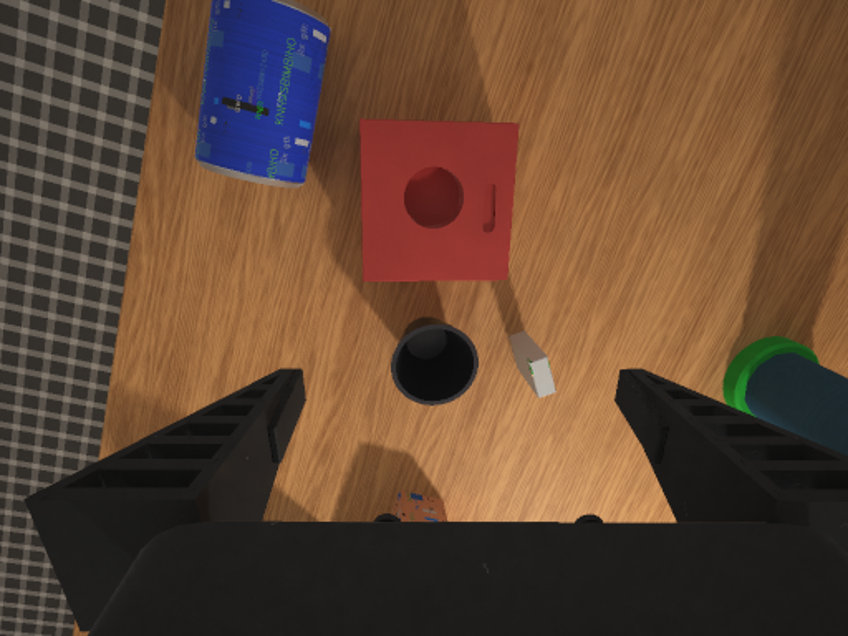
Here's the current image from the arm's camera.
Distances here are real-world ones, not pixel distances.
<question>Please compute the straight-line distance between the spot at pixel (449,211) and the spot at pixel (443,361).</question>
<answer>0.141 m</answer>
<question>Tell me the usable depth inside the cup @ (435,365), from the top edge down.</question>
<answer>0.056 m</answer>
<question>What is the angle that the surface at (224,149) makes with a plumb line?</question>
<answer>71 deg</answer>
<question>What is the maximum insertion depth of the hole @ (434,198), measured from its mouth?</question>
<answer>0.017 m</answer>
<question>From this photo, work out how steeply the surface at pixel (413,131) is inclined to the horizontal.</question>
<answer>0 deg</answer>
